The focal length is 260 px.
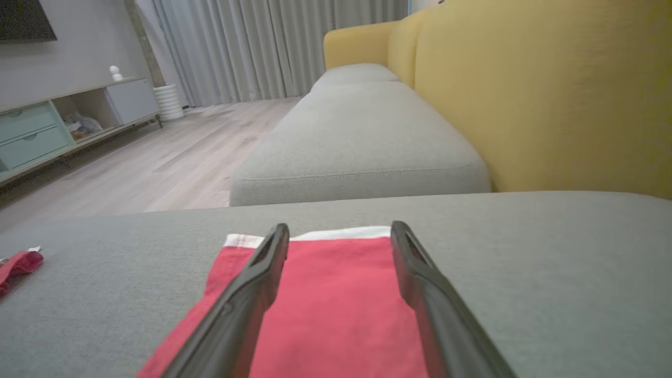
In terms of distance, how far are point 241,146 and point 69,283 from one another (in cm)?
172.3

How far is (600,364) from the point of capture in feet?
0.476

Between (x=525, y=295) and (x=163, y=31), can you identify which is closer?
(x=525, y=295)

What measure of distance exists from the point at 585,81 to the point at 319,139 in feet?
1.551

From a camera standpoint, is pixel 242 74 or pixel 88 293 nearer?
pixel 88 293

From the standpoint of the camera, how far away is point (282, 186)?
53.0 cm

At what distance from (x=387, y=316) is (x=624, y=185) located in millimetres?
525

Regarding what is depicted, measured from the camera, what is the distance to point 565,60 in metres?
0.365

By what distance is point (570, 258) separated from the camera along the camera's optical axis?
219 millimetres

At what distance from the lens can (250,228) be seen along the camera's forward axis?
0.307m

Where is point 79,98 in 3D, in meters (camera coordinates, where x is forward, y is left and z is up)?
(2.055, 2.155, 0.934)

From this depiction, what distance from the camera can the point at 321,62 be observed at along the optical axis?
3.216 m

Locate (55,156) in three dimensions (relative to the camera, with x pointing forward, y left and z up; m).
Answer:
(1.668, 1.920, 0.370)

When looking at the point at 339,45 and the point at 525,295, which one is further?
the point at 339,45

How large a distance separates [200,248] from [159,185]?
4.616 ft

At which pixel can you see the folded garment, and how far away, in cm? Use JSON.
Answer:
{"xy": [336, 294], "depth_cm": 16.4}

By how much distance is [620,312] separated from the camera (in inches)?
6.71

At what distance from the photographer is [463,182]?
0.498 m
